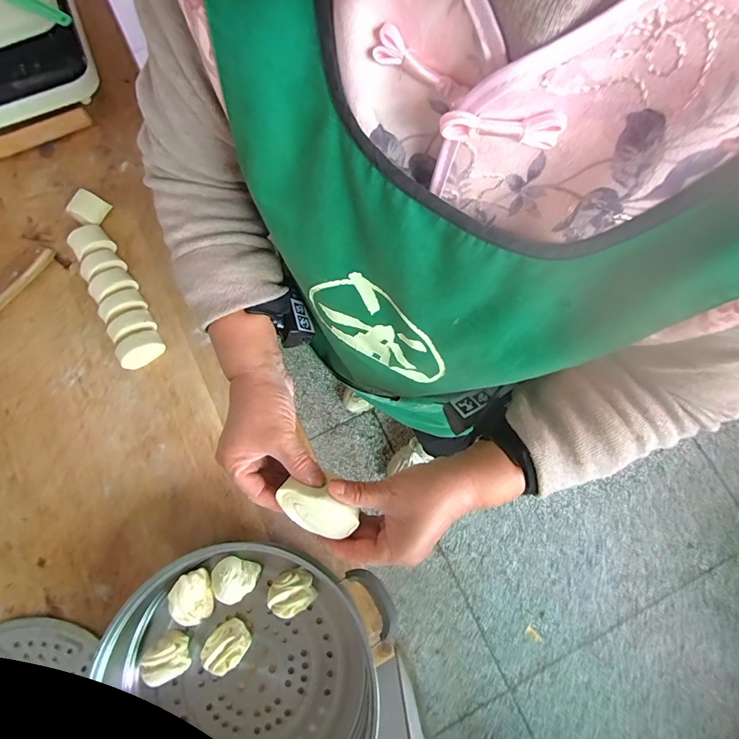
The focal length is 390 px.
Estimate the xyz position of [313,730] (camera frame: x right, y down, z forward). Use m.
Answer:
(-0.069, 0.441, 0.481)

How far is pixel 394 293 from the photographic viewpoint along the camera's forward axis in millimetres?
241

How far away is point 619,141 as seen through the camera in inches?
5.94

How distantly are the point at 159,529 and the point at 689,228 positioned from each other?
0.631 m

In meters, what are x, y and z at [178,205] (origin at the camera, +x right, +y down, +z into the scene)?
(-0.161, -0.138, 0.331)

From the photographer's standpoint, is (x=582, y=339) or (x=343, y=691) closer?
(x=582, y=339)

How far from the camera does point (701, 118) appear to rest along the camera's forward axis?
132 mm

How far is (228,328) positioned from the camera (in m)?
0.330

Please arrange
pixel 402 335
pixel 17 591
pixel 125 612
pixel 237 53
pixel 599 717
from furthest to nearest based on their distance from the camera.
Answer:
pixel 599 717, pixel 17 591, pixel 125 612, pixel 402 335, pixel 237 53

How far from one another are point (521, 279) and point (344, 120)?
0.115 metres

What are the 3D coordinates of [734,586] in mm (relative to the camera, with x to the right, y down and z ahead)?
(1153, 684, 1242)

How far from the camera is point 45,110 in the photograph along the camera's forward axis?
2.171ft

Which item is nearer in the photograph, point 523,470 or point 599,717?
point 523,470

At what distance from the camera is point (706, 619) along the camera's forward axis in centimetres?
122.0

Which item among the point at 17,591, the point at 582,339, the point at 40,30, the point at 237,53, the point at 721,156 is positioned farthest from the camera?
the point at 40,30

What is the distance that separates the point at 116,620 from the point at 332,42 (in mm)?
574

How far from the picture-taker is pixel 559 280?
0.632ft

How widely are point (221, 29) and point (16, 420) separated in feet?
2.113

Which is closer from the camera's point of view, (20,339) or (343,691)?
(343,691)

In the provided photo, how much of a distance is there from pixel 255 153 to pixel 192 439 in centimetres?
44.9

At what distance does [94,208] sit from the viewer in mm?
640

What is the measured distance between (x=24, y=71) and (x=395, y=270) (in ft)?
2.644

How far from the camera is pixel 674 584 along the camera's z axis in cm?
125.8
